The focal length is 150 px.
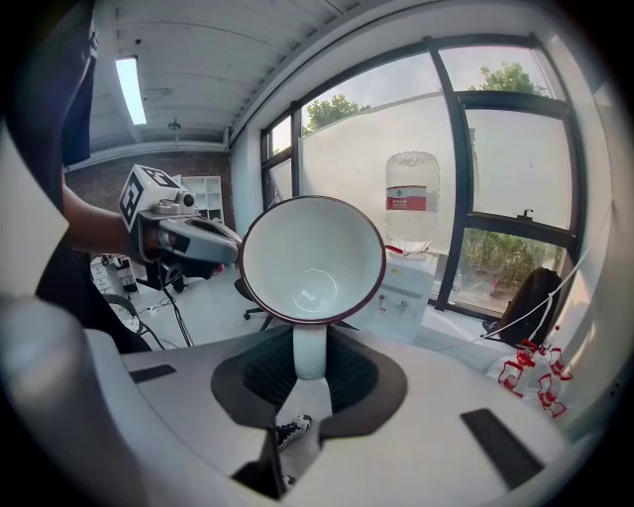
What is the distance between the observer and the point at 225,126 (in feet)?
7.087

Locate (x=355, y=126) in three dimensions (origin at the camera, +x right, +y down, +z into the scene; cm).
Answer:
(37.3, -120.8, 118.5)

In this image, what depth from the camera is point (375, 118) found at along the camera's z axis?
1.025 m

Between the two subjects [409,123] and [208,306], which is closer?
[409,123]

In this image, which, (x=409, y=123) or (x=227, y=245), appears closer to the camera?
(x=227, y=245)

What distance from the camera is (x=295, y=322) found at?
0.084 m

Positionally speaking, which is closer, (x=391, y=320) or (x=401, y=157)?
(x=401, y=157)

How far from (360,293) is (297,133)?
2210mm

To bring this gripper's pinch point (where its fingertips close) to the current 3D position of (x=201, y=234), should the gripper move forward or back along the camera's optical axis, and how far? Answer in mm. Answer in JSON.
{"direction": "forward", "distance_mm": 30}

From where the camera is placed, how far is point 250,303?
1724 millimetres

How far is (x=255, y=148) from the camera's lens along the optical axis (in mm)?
2195

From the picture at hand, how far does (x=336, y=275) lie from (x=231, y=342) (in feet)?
0.251

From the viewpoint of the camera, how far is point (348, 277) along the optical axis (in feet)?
0.326

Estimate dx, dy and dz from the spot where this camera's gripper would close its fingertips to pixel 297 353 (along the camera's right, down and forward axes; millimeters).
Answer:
(-5, 14, -21)

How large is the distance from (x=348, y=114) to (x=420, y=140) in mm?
800

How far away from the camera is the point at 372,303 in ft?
2.446

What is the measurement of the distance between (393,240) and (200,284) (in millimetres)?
2869

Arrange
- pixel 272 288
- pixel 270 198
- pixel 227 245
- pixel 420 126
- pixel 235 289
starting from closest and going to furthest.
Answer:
1. pixel 272 288
2. pixel 227 245
3. pixel 420 126
4. pixel 235 289
5. pixel 270 198

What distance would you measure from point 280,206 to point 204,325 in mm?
1910

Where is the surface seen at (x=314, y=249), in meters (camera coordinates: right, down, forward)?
(-0.002, -0.001, 0.105)

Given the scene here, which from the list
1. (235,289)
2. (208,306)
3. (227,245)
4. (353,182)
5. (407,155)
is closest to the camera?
(227,245)

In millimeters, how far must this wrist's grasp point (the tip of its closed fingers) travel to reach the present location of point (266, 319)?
1419

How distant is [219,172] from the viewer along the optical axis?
265.3 centimetres

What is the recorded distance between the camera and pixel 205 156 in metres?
2.387

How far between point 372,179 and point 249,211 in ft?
6.687

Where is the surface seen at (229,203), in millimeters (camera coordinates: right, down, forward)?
(-1906, -1020, 2911)

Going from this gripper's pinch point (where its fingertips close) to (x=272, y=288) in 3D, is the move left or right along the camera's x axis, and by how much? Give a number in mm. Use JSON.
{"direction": "left", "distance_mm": 22}
